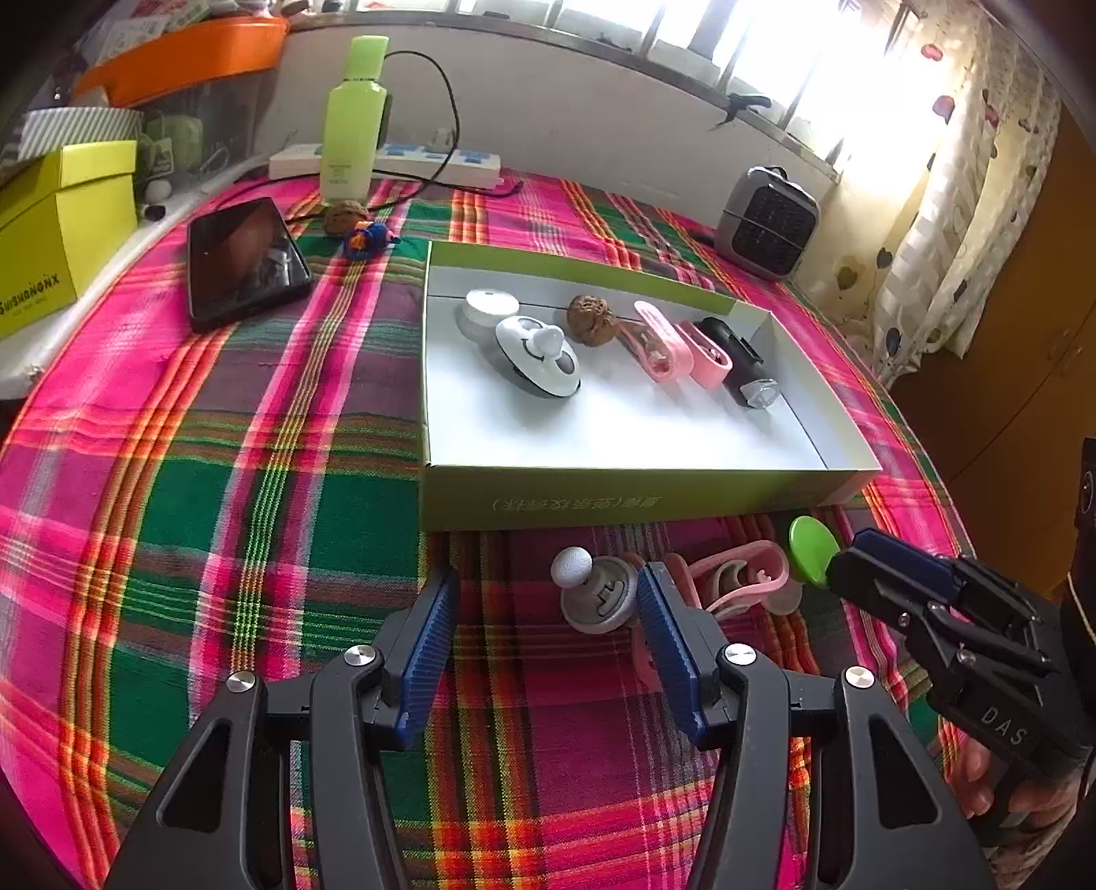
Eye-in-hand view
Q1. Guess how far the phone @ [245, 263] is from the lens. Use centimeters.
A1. Around 18.1 cm.

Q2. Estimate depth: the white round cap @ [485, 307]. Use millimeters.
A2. The white round cap @ [485, 307] sits about 186 mm away.

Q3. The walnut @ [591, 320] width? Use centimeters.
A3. I'd estimate 2.5 cm.

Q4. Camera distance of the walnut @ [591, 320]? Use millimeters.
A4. 207 mm or so.

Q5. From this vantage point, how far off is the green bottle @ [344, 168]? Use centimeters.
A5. Roughly 24.4 cm.

